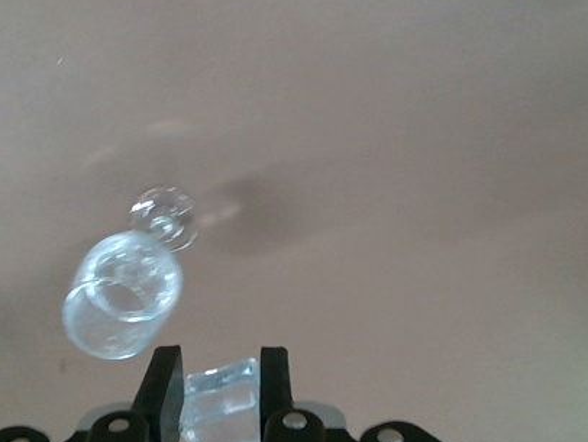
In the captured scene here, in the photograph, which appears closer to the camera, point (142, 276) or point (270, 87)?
point (142, 276)

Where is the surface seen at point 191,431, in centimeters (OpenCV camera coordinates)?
(-3.1, 6.3, 17.2)

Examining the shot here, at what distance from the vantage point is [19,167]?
542 mm

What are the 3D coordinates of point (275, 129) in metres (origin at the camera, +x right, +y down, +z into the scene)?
(-0.018, -0.088, 0.535)

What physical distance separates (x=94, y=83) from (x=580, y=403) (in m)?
0.616

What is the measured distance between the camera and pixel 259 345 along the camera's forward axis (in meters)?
0.619

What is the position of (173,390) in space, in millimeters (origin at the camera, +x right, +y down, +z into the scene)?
(-31, 43, 145)

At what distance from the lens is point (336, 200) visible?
56.2 centimetres

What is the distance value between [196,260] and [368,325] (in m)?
0.195

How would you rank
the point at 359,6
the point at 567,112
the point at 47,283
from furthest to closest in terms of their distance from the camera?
the point at 47,283
the point at 567,112
the point at 359,6

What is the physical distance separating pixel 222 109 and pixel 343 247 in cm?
18.5

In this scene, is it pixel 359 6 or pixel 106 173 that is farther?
pixel 106 173

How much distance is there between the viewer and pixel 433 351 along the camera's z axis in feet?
2.049

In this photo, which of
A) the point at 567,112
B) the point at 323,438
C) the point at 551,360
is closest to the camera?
the point at 323,438

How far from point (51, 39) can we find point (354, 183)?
320 mm

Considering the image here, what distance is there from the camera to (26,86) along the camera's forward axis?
514mm

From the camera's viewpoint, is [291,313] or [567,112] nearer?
[567,112]

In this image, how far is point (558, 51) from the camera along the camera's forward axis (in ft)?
1.687

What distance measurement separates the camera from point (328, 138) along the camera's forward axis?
53.9 cm

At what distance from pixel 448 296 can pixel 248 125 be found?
10.75 inches

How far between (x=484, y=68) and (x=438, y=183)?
0.380ft

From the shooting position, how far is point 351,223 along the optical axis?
57.0cm

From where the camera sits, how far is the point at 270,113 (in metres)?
0.529
